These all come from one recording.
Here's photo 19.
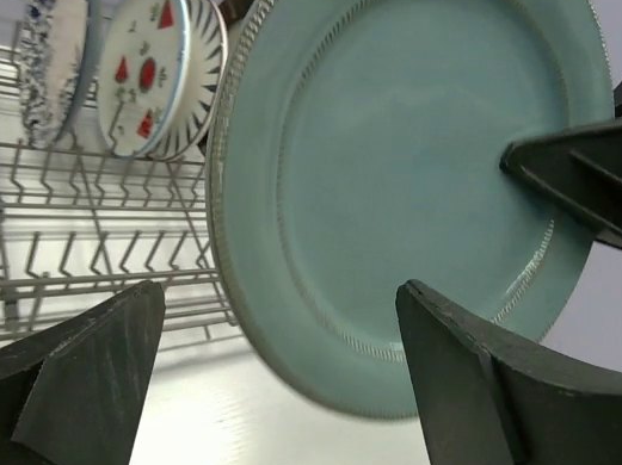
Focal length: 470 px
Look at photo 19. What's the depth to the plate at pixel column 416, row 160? It's about 20.9 cm away.
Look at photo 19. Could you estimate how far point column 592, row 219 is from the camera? About 23.9 cm.
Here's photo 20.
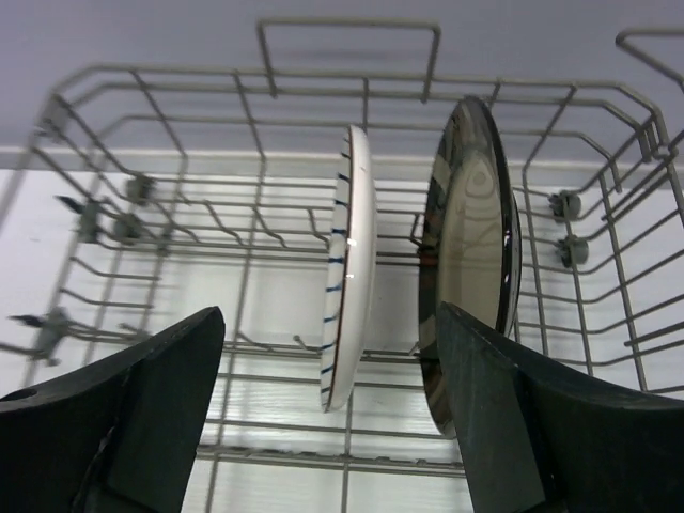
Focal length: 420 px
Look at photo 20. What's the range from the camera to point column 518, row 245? 19.4 cm.
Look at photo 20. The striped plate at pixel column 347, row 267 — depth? About 21.0 cm from the camera.
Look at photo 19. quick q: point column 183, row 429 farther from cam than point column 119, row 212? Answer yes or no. no
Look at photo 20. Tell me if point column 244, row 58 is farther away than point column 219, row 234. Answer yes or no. no
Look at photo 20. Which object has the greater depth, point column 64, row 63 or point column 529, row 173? Point column 529, row 173 is more distant.
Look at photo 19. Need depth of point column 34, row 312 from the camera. Point column 34, row 312 sits about 39.7 cm away.
